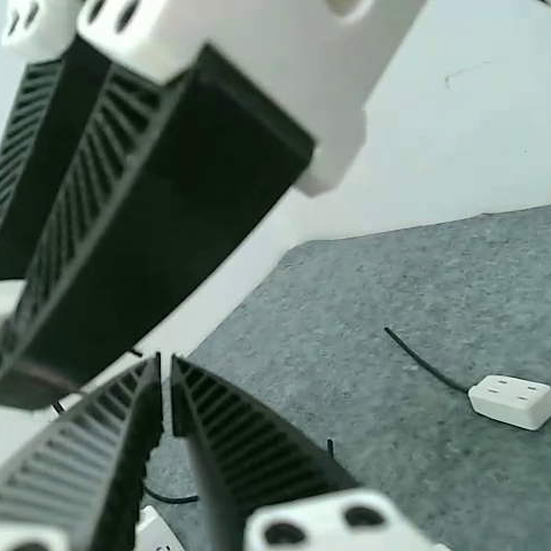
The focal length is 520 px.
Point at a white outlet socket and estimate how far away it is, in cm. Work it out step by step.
Location: (511, 400)
Opposite edges: (507, 422), (518, 379)
Span in the image = √((518 − 507)² + (422 − 379)²) = 44 px
Actual span ≈ 3.3 cm
Depth = focal length × actual span / span in the image = 520 × 3.3 / 44 = 39.0 cm
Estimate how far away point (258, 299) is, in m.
0.775
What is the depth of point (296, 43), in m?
0.062
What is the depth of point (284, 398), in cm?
52.5
